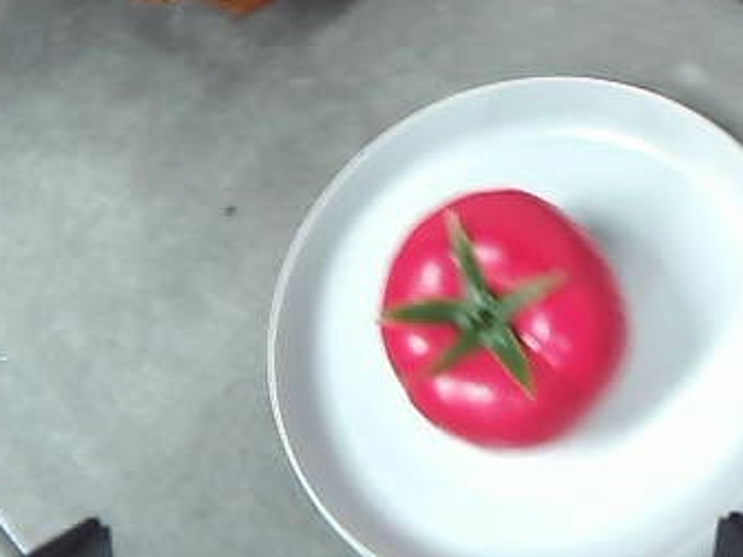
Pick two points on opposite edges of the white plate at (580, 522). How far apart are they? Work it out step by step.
True span ≈ 18.4 cm
Edge pixels: (349, 541), (741, 149)
Span in the image = √((741 − 349)² + (541 − 149)²) = 554 px
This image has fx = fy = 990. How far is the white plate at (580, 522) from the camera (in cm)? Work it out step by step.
Depth = focal length × true span ÷ span in the image = 990 × 18.4 ÷ 554 = 32.9 cm
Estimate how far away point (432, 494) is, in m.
0.340
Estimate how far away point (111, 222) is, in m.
0.427
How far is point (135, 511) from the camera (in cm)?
37.9
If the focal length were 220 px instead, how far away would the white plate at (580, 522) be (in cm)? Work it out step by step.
Depth = focal length × true span ÷ span in the image = 220 × 18.4 ÷ 554 = 7.3 cm
